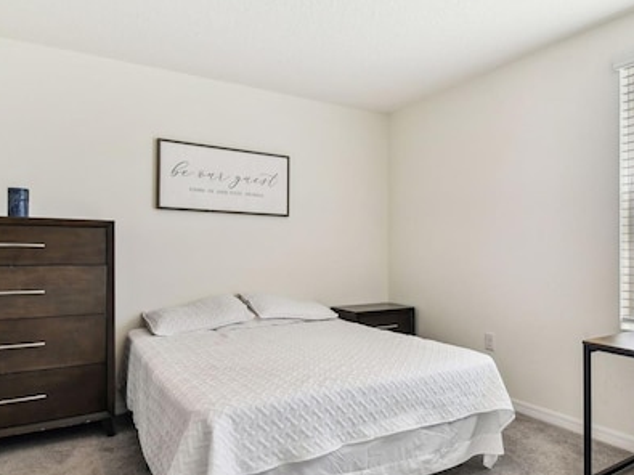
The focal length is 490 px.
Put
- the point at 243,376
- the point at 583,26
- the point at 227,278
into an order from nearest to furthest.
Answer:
the point at 243,376 → the point at 583,26 → the point at 227,278

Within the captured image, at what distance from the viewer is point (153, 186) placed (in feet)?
11.5

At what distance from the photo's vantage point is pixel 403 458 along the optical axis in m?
2.05

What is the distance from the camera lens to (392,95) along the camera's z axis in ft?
13.0

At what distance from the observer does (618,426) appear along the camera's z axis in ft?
8.14

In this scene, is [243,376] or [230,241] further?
[230,241]

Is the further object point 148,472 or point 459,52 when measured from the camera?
point 459,52

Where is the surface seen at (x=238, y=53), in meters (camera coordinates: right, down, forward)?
(-0.49, -1.17, 3.22)

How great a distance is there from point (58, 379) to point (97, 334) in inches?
11.6

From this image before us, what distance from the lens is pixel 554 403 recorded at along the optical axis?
2.84 m

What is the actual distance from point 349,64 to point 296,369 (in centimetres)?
213

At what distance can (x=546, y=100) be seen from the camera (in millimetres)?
2915

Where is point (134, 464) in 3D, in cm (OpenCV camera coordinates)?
(-91, 115, 255)

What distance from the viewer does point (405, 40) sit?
2.92 m

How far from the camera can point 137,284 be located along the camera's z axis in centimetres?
342

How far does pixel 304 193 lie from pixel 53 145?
175 cm

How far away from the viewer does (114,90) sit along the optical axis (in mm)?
3410

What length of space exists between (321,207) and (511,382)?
2.03 metres

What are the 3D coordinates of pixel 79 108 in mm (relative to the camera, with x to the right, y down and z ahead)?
(-1497, -821, 3320)

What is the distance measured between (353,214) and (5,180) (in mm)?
2473

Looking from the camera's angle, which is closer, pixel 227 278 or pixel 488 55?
pixel 488 55

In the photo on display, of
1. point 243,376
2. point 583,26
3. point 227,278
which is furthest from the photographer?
point 227,278

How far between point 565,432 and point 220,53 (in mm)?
3154
